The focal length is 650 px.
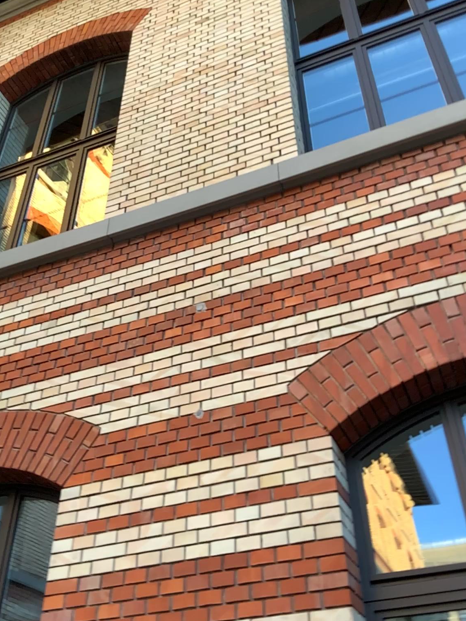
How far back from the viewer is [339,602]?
270 centimetres

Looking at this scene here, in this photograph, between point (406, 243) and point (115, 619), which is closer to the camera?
point (115, 619)

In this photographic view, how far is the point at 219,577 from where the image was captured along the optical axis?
2.95 meters

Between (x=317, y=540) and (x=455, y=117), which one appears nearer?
(x=317, y=540)

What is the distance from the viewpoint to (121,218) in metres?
4.78

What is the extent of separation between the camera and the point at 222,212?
14.6 ft

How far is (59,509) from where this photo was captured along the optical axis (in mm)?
3489

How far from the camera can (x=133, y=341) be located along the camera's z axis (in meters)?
4.05

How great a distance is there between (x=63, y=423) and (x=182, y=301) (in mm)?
1032

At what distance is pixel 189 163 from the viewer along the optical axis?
4.92 meters

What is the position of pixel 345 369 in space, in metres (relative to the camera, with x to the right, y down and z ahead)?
(0.58, 0.30, 3.36)

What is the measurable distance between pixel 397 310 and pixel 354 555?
128 cm

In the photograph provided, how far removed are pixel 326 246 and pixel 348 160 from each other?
705 millimetres

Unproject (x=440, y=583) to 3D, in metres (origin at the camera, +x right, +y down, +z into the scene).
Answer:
(0.90, 1.18, 2.78)

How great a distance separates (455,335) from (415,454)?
109cm

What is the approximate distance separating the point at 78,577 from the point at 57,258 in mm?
2426

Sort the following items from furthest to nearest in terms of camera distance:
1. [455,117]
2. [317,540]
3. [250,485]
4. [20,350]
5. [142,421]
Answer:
[20,350] > [455,117] > [142,421] > [250,485] > [317,540]

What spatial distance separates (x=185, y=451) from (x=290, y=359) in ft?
2.43

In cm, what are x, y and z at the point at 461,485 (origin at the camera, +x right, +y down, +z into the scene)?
(127, 97, 358)

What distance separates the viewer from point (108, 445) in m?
3.63

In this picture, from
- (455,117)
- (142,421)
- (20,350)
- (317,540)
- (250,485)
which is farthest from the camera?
(20,350)

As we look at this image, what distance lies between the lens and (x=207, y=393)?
3.60 m

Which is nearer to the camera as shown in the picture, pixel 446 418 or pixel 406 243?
pixel 446 418
